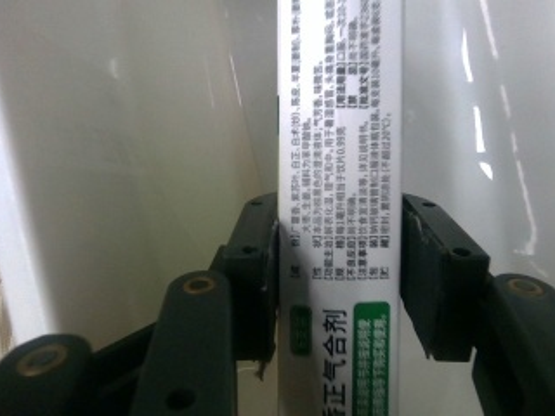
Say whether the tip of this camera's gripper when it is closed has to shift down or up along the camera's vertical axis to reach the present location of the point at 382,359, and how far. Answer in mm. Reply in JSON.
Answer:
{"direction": "down", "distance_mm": 28}

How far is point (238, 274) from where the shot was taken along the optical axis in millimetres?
75

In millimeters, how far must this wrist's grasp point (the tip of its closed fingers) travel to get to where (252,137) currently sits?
89

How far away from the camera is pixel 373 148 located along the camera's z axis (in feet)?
0.27

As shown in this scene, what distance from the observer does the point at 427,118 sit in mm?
170

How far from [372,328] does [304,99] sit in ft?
0.17

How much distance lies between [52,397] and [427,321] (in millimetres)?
67

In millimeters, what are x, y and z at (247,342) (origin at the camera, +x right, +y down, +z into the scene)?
(-6, 28, 78)

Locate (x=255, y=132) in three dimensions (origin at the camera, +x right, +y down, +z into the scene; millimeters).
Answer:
(-10, -37, 185)

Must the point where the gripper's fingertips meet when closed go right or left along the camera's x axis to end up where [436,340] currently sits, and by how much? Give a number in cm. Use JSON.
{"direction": "right", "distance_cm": 1.7}

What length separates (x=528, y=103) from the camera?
6.35 inches

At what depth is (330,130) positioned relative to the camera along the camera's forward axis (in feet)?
0.27

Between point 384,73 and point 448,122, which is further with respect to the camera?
point 448,122

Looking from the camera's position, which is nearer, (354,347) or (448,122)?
(354,347)

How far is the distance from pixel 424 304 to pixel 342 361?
0.074ft

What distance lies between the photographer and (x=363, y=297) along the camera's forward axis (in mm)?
84

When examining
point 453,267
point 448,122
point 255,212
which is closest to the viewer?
point 453,267

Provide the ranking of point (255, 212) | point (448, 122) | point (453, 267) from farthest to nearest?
point (448, 122), point (255, 212), point (453, 267)

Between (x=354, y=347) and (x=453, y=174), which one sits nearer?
(x=354, y=347)

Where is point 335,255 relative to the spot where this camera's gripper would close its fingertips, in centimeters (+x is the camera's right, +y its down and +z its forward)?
(-0.3, 0.4, -2.7)

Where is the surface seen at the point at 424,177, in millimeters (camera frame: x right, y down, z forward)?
(68, -14, 171)

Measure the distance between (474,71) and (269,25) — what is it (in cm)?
9.8

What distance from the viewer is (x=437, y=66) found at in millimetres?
167

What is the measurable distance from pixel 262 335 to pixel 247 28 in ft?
0.50

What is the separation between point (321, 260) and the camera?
8.5 centimetres

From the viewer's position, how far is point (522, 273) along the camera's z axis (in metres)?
0.17
